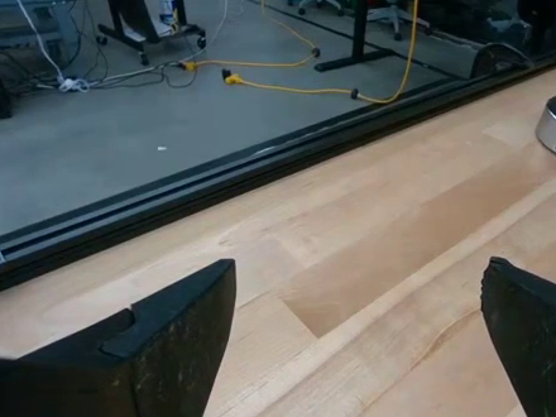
Point 276,12 lies at roughly 3.79 metres from the camera.
Of the two, point 473,404 and point 197,113, the one nearest the camera is point 473,404.
The camera sees point 32,126 at a depth of 2.13 metres.
From the viewpoint of this photo, point 46,135 is 2.07 metres away.
Looking through the camera, point 51,77 is about 2.57 metres away.
From where the picture was taken, point 134,1 is about 2.63 metres away.
A straight line from point 473,404 to point 46,135 would be 2.26 metres long.
